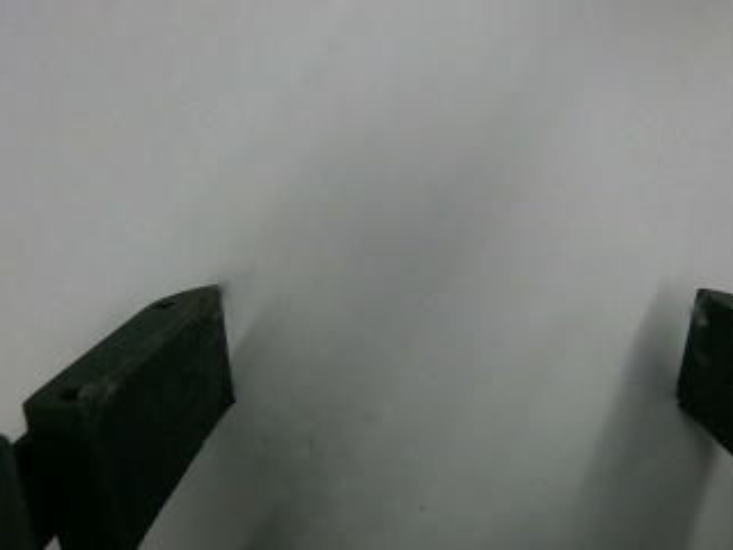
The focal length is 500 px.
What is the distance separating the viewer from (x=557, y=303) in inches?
3.95

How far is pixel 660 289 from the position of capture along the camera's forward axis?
3.91 inches

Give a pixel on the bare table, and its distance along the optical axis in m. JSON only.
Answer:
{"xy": [406, 138], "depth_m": 0.116}

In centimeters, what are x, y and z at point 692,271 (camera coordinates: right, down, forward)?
(7.0, -0.1, 10.0)

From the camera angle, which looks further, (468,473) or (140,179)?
(140,179)

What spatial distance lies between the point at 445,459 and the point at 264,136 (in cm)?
8.2

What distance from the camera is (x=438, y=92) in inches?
4.68

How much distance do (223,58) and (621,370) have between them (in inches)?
4.63

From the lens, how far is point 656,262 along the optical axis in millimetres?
101

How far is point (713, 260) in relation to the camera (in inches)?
3.95

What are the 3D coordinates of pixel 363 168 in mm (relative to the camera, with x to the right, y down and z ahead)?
(0, -24, 114)

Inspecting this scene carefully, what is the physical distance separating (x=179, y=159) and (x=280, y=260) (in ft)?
0.116

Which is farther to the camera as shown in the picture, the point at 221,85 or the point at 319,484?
the point at 221,85

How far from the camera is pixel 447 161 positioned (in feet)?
0.370

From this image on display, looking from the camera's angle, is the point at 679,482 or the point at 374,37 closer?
the point at 679,482

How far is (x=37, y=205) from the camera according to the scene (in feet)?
0.387

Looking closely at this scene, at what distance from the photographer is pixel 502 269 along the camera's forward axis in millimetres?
104
